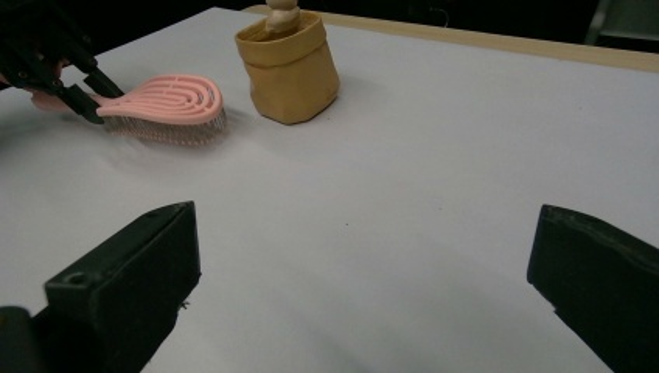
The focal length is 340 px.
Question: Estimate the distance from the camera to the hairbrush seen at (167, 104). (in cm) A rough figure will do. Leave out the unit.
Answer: 30

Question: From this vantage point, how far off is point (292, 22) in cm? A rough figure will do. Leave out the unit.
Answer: 30

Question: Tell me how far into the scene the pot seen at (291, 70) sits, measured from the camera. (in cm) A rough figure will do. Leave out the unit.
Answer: 28

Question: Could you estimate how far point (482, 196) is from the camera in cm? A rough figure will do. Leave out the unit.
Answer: 22

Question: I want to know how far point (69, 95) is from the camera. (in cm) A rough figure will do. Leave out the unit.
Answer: 31

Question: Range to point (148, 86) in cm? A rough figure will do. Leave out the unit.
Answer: 33

